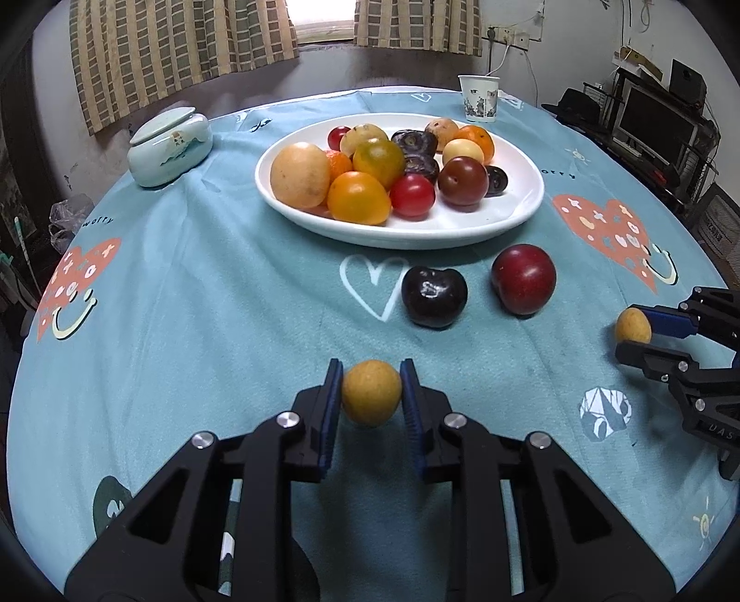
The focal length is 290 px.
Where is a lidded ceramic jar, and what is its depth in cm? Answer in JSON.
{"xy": [169, 146], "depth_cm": 25.8}
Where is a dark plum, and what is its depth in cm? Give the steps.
Pixel: (434, 297)
Endpoints: (401, 295), (467, 300)
Size in pixels = sqrt((467 - 401)^2 + (300 - 295)^2) = 66 px
True size ≈ 3.5 cm
Distance = focal length * true size / size in pixels = 290 * 3.5 / 66 = 15.4 cm
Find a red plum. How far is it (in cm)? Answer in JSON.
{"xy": [524, 279], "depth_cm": 13.5}
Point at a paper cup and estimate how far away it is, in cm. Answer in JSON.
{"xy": [479, 98], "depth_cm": 35.6}
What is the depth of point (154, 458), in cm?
9.7
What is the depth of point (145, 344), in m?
0.140
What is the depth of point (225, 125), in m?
0.423
